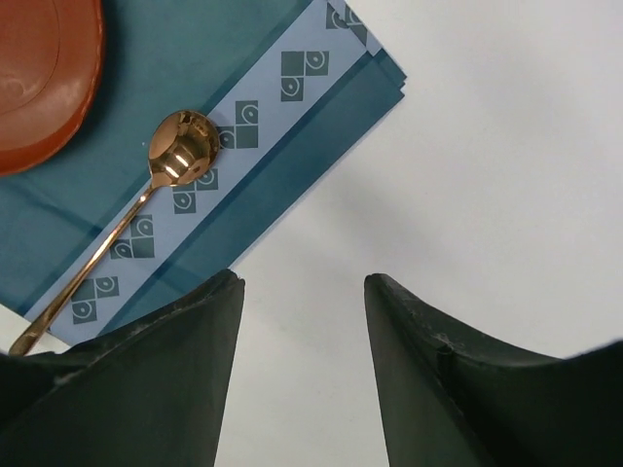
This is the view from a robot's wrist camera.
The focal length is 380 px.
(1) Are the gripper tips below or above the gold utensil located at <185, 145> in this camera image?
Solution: Below.
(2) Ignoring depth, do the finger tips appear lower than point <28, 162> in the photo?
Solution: Yes.
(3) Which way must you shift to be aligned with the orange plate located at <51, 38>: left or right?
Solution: Left.
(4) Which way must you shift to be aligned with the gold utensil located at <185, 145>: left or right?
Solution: Left.
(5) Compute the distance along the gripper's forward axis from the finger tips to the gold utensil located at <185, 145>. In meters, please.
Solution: 0.108 m.
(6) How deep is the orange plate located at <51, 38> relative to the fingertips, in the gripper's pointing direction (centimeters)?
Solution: 14.4 cm.
